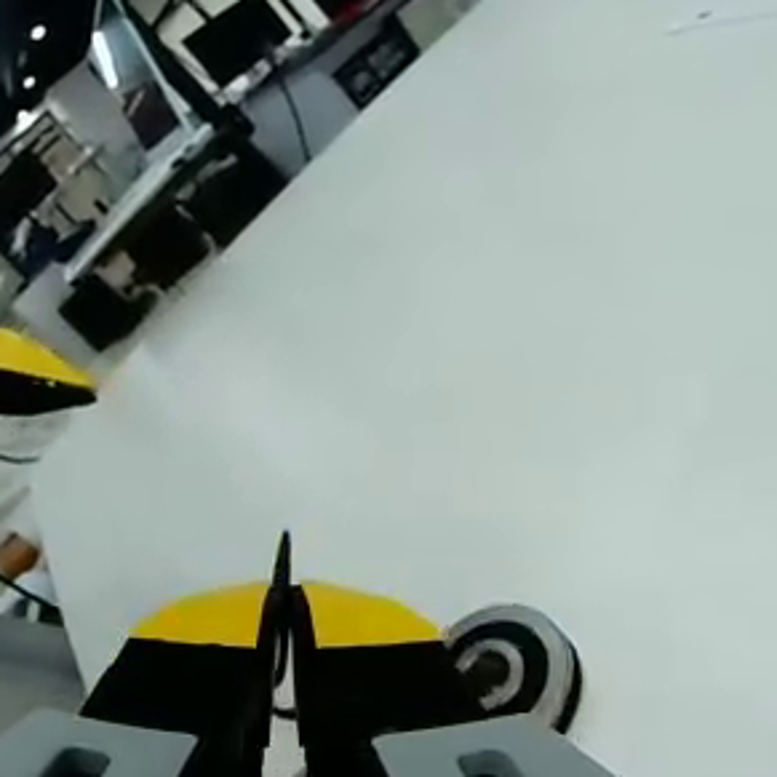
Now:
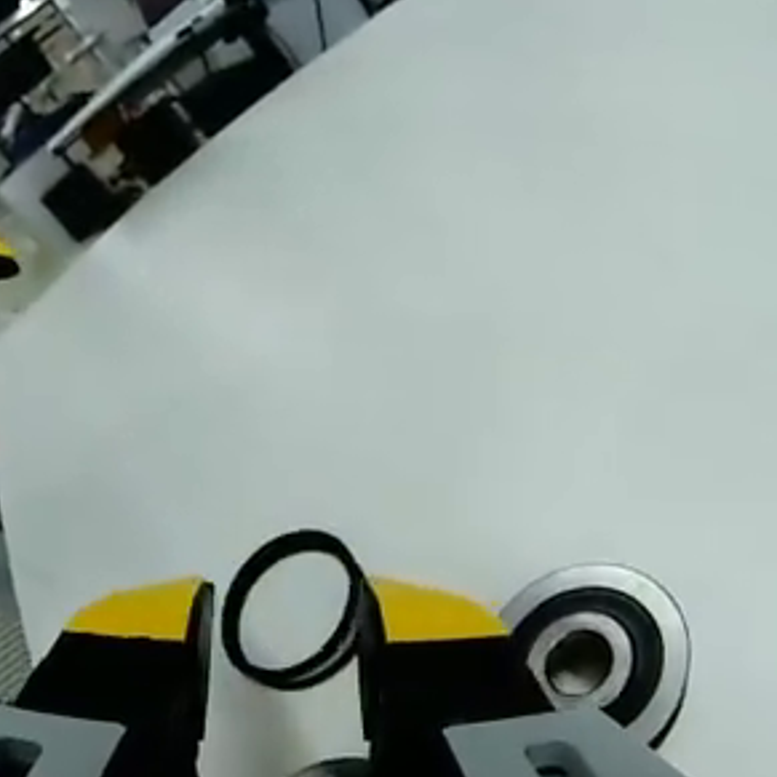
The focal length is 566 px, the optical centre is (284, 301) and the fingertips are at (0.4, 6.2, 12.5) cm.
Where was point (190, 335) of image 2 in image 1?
[222, 441]
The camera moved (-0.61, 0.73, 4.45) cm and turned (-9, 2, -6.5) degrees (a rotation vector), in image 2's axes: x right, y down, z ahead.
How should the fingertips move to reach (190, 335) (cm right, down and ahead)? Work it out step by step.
Same point in image 1: (222, 441)
Lens distortion: small
Without the rotation = (222, 441) rotated by (9, -2, 6.5) degrees = (194, 341)
Shift in y = 341 − 335 = 6 px, too small to triangulate
Estimated depth ≈ 28.3 cm
Right of the camera = (x − centre x) × depth / focal length = (190 − 284) × 28.3 / 566 = -4.7 cm
Down from the camera = (y − centre y) × depth / focal length = (335 − 301) × 28.3 / 566 = 1.7 cm
Offset = (right, down, depth) − fingertips = (-4.7, 1.7, 28.3) − (0.4, 6.2, 12.5) = (-5.1, -4.5, 15.8) cm
Is that point where the fingertips would close? no
